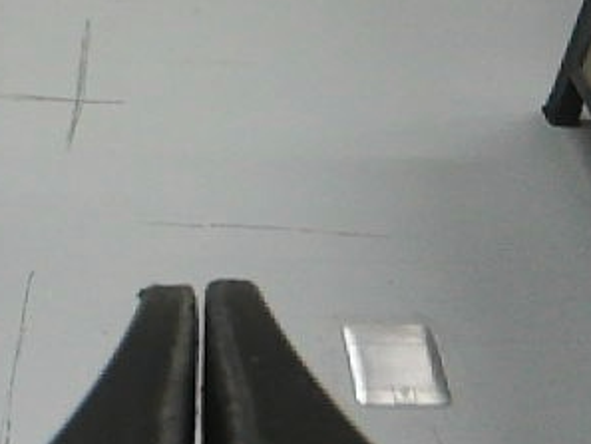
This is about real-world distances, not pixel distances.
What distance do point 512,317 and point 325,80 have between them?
56.3cm

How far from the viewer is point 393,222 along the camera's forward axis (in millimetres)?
1498

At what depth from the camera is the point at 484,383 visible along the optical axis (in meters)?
1.303

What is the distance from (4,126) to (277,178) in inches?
17.65

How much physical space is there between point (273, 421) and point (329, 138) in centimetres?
154.5

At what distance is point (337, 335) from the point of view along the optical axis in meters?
1.326

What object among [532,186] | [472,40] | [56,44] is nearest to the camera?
[532,186]

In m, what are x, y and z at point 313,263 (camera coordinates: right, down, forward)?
(0.025, 0.058, 1.415)

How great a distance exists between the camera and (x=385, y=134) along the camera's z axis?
5.398 ft

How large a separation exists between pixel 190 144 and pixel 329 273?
1.095 ft

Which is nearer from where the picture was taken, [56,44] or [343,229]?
[343,229]

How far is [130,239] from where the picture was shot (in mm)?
1406

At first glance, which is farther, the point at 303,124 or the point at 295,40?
the point at 295,40

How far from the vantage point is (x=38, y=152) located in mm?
1514

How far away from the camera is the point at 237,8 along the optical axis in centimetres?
188.4

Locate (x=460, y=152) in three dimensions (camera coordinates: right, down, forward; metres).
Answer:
(0.266, -0.114, 1.633)

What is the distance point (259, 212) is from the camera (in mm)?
1478

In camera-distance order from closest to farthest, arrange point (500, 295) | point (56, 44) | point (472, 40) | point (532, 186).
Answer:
point (500, 295), point (532, 186), point (56, 44), point (472, 40)

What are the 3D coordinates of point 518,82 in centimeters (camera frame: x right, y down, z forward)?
(39.5, -25.0, 179.6)

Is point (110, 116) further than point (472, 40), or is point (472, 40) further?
point (472, 40)

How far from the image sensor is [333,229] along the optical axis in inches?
57.83

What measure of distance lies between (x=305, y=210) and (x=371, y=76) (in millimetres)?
382

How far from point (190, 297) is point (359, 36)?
1786 mm
